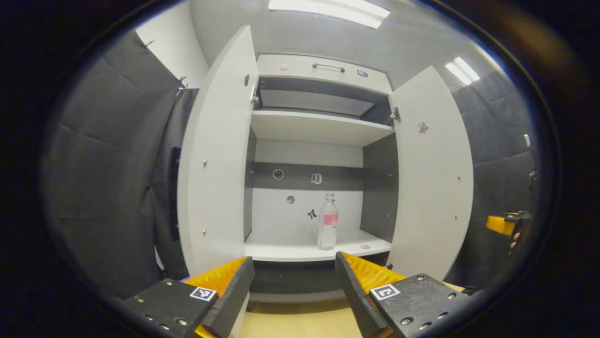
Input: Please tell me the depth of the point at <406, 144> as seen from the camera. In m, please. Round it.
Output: I'd estimate 0.46 meters.
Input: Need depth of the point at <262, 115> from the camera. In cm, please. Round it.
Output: About 47 centimeters.
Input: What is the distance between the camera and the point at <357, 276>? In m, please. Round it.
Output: Maybe 0.10 meters.
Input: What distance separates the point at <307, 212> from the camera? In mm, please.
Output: 701 millimeters or so.
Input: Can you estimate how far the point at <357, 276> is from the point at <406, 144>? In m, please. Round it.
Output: The distance is about 0.51 meters.
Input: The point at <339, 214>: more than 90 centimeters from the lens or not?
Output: nope
